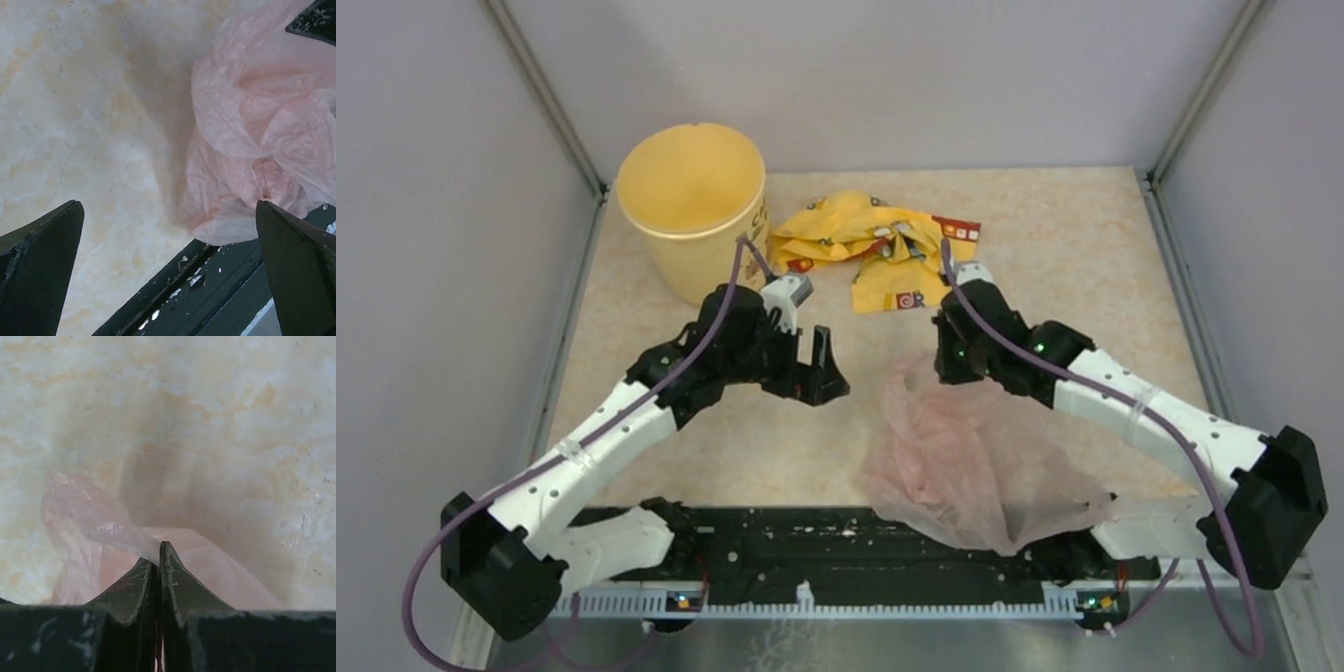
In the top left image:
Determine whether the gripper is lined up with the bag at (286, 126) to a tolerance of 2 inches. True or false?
False
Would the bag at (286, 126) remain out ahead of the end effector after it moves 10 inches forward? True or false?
False
